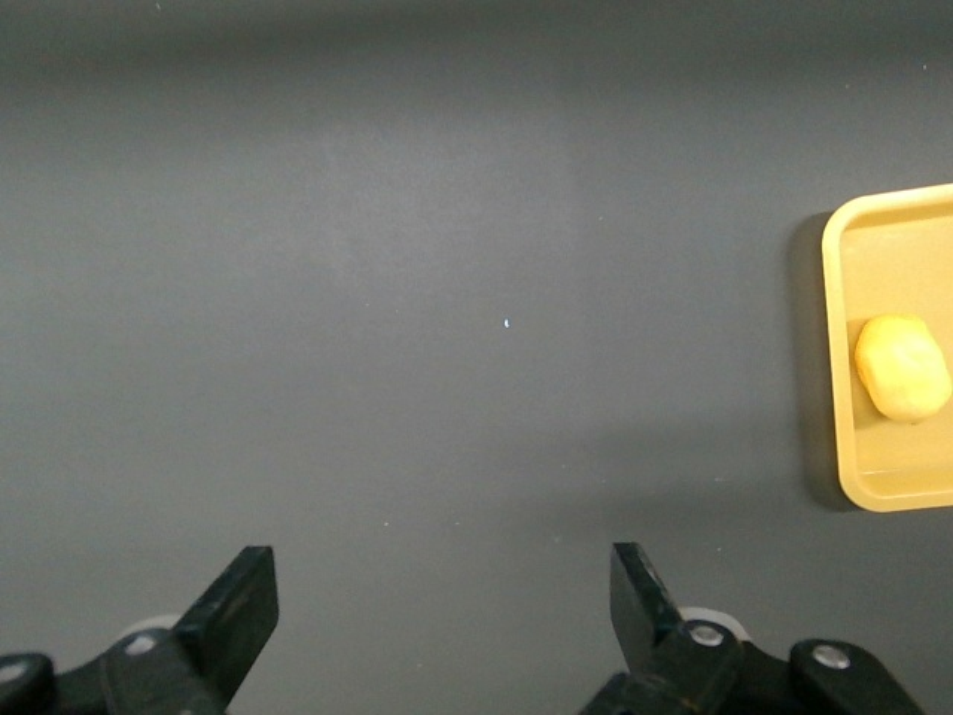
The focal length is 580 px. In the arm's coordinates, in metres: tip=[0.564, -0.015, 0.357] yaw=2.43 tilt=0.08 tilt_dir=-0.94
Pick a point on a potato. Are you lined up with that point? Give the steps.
Potato: pixel (901, 365)
Where the gripper would land: (501, 404)
Offset right in the image ≈ 0.305 m
Offset up in the image ≈ 0.036 m
Image right, in the arm's axes = (cos(yaw), sin(yaw)) = (cos(2.43), sin(2.43)) = (-0.757, 0.653)
Image up, in the arm's axes = (-sin(yaw), cos(yaw)) = (-0.653, -0.757)
Move = offset right × image right + offset up × image up = 0.305 × (-0.757, 0.653) + 0.036 × (-0.653, -0.757) = (-0.254, 0.172) m
Target = tip + move = (0.564, -0.015) + (-0.254, 0.172) = (0.310, 0.157) m
Distance to move = √((-0.254)² + 0.172²) = 0.307 m
Lined up (within 0.02 m)? 0.307 ≥ 0.02, so no
